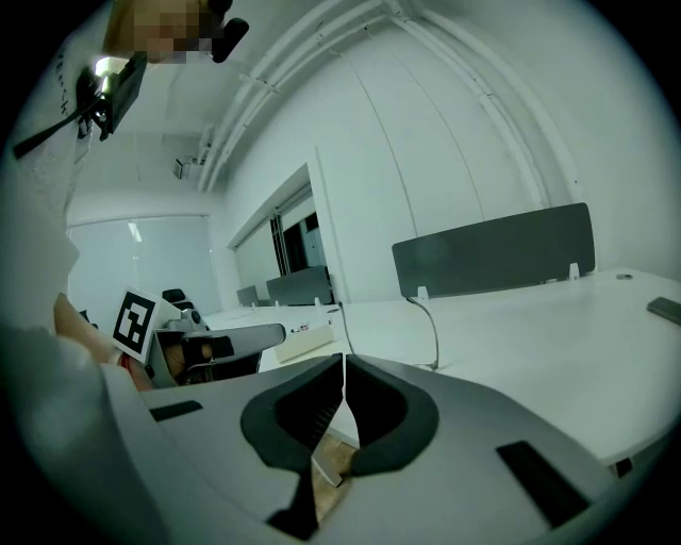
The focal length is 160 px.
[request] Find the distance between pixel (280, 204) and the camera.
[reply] 156.6 centimeters
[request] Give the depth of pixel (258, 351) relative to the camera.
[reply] 14.9 centimeters
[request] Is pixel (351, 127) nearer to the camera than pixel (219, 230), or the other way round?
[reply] pixel (351, 127)
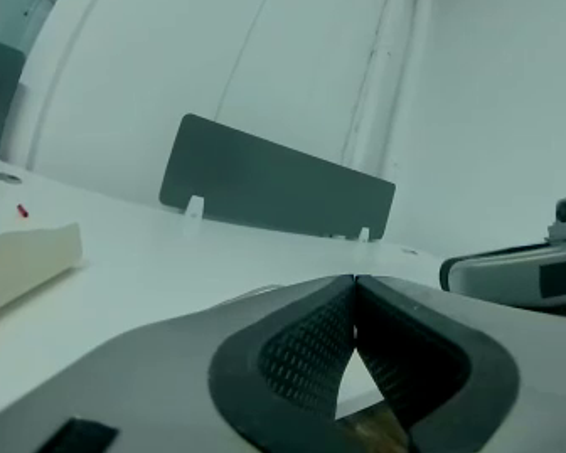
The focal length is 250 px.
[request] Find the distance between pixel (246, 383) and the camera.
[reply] 5.6 centimeters
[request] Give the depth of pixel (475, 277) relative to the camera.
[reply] 12.6 centimeters
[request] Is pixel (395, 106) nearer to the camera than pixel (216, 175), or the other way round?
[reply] pixel (216, 175)
